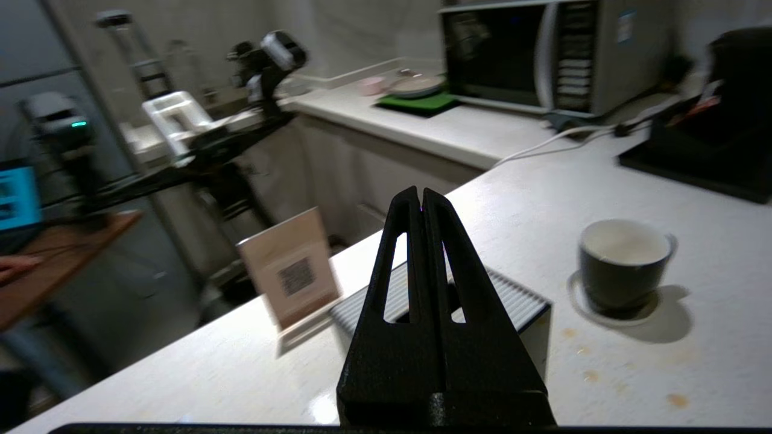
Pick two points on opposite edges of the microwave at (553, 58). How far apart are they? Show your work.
True span ≈ 57.8 cm
Endpoints: (445, 58), (666, 58)
Span in pixels = 666 - 445 = 221 px
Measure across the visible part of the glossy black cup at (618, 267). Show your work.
True span ≈ 9.1 cm
Endpoints: (579, 251), (658, 284)
Span in pixels = √((658 - 579)² + (284 - 251)²) = 86 px
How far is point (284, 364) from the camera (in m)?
0.495
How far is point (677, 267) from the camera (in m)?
0.527
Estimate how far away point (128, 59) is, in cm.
130.6
